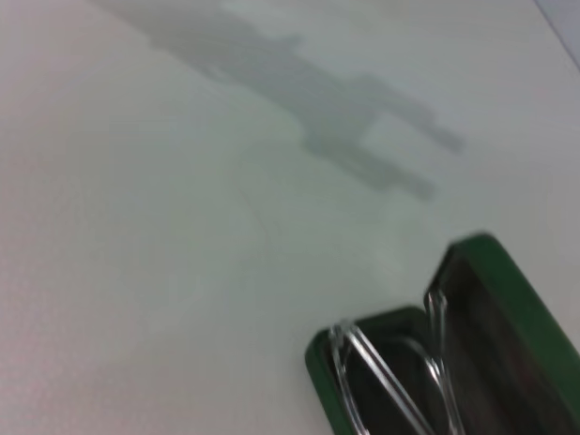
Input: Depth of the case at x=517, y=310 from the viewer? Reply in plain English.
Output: The distance between the lens and the case at x=517, y=310 is 20.9 centimeters.
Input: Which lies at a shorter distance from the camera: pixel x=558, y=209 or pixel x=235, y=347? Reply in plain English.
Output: Comparing pixel x=558, y=209 and pixel x=235, y=347, the smaller distance from the camera belongs to pixel x=235, y=347.
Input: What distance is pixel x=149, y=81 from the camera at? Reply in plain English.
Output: Seen from the camera, pixel x=149, y=81 lies at a depth of 34.3 centimeters.
